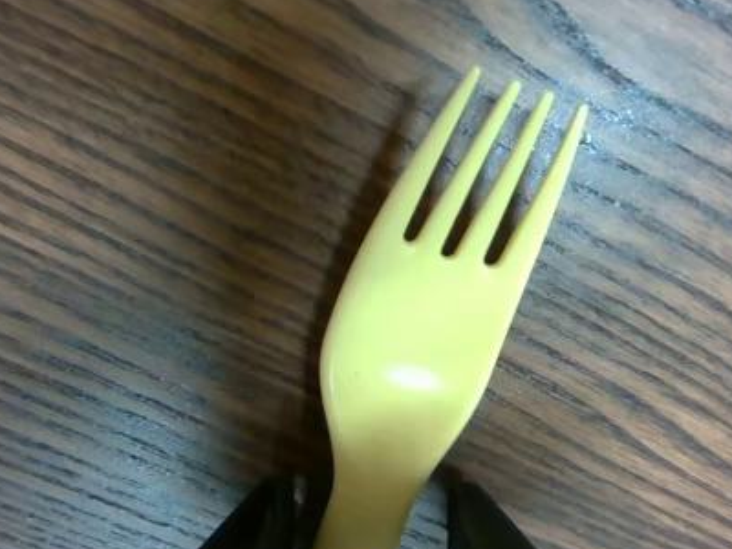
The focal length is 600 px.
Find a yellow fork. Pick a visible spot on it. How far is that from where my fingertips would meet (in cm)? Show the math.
Where the fingertips would meet: at (367, 503), depth: about 9.5 cm
Yellow fork: at (427, 302), depth: about 8.2 cm
Forward = object depth - fingertip depth = 8.2 - 9.5 = -1.3 cm
Right of the fingertips: about 0.8 cm
Down from the fingertips: about -3.2 cm
Distance = sqrt(forward^2 + right^2 + down^2) = sqrt((-1.3)^2 + 0.8^2 + (-3.2)^2) = 3.5 cm
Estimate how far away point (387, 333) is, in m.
0.08
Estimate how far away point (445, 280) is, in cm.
8.2
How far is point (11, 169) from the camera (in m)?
0.08
